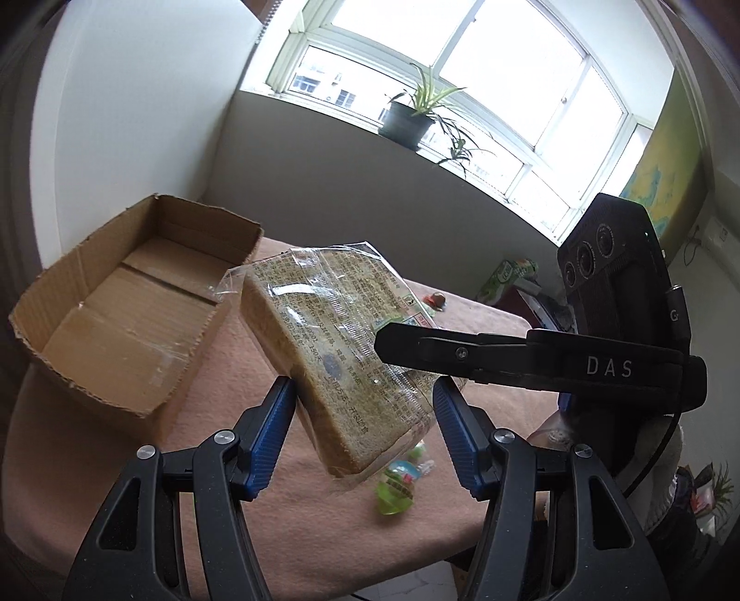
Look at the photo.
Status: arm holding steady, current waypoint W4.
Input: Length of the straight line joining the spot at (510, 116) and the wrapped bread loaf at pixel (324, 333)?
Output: 188.8 cm
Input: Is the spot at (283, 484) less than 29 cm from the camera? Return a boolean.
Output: true
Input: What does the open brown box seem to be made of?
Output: It seems to be made of cardboard.
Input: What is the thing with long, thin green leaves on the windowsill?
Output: A potted plant
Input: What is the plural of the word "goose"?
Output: Geese
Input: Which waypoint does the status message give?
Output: W4
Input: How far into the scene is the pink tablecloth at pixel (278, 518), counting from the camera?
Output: 15.3 cm
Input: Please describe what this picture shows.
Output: Black grippers are around a packaged loaf-like item above a cloth-covered table, with an open box to the left and a bright window behind.
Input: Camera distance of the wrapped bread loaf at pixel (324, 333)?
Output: 11.6 cm
